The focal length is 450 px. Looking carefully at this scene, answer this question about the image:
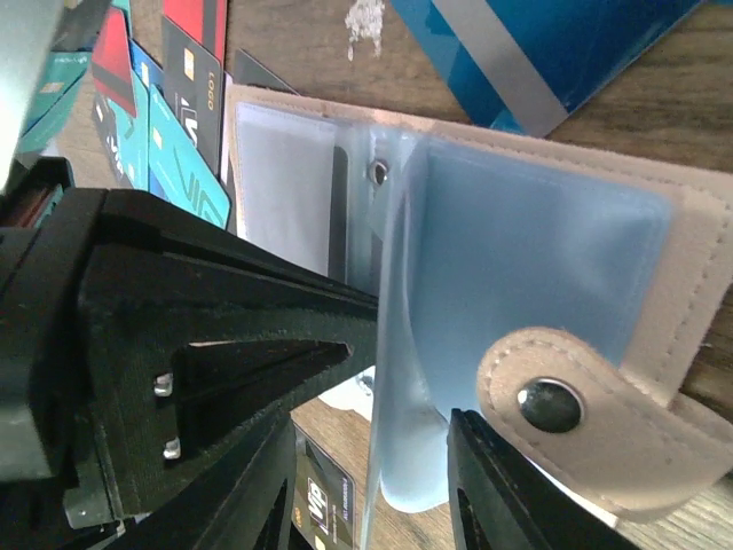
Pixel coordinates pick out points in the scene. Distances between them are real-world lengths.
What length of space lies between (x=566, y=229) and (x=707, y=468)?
0.043 metres

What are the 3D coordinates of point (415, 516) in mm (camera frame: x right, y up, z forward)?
(19, -88, 161)

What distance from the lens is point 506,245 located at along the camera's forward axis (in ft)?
0.305

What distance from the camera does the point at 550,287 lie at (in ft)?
0.289

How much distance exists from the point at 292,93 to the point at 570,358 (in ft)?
0.379

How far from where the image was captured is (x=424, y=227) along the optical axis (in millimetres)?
108

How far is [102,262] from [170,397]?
0.032m

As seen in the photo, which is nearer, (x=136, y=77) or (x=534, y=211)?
(x=534, y=211)

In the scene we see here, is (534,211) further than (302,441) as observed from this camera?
No

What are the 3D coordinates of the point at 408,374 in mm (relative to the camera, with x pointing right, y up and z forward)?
(11, -26, 116)

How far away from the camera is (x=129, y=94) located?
25.4cm

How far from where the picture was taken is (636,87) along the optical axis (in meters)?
0.073

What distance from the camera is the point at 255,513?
7.0 centimetres

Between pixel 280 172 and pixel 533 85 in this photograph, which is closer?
pixel 533 85

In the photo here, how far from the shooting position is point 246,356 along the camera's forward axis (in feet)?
0.436

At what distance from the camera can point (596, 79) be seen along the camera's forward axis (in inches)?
3.01
